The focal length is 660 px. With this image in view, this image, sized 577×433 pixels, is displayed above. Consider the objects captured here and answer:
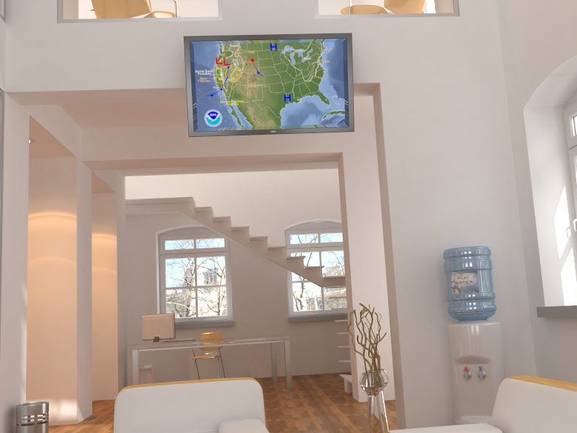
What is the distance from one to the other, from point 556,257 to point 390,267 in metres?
1.33

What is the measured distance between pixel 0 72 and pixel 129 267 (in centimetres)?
661

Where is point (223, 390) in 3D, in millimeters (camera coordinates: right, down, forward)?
(-407, 1090, 4169)

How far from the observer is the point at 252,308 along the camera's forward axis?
38.3 ft

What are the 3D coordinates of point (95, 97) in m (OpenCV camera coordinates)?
(-1.67, -1.03, 5.75)

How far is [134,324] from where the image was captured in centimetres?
1154

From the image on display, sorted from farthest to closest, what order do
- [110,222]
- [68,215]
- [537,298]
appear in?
1. [110,222]
2. [68,215]
3. [537,298]

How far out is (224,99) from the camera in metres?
5.47

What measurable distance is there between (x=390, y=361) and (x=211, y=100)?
3979 mm

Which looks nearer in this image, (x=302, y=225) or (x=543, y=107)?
(x=543, y=107)

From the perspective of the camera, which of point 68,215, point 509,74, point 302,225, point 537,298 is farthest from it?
point 302,225

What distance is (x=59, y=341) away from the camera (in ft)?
24.3

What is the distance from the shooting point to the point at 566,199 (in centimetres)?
531

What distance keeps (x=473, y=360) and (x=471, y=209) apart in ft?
4.29

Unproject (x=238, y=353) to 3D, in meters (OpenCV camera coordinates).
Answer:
(-0.87, 2.38, 11.55)

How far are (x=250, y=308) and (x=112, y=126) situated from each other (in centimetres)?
480

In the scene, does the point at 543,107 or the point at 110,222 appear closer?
the point at 543,107

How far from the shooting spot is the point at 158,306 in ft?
38.7

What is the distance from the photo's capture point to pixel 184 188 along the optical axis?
11.9 meters

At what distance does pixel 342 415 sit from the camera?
676 cm

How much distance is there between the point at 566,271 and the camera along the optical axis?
522cm

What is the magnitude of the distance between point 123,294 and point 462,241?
623 centimetres

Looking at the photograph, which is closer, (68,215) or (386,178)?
(386,178)
